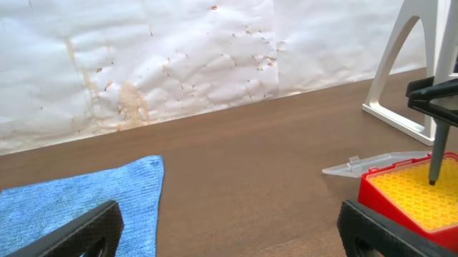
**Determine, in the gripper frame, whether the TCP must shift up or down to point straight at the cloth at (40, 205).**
down

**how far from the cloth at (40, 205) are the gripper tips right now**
16.5 in

